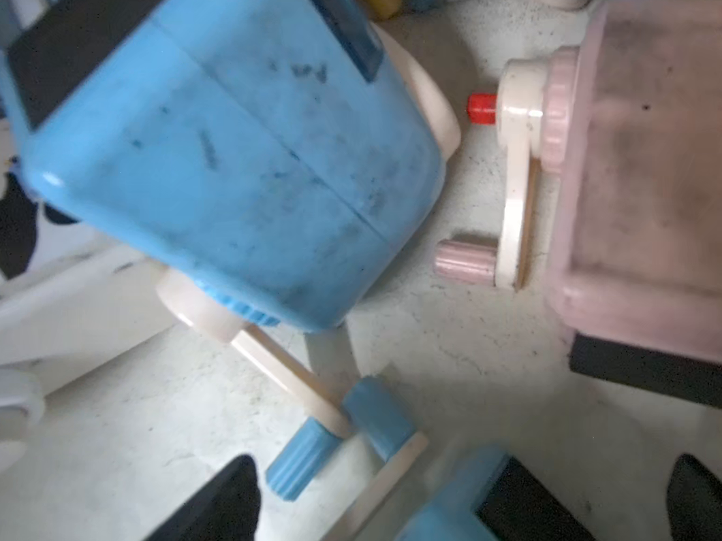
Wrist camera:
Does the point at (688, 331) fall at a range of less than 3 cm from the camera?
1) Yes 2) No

2

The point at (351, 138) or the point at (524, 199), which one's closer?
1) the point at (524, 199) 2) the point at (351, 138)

2

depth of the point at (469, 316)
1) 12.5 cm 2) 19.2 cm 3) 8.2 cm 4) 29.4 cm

1

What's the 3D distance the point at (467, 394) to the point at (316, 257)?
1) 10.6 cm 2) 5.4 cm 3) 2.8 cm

2

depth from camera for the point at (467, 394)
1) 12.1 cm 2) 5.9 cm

1

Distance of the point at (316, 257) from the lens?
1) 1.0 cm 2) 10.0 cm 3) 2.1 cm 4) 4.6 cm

2

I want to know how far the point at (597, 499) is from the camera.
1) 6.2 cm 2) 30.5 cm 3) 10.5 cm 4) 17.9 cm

3

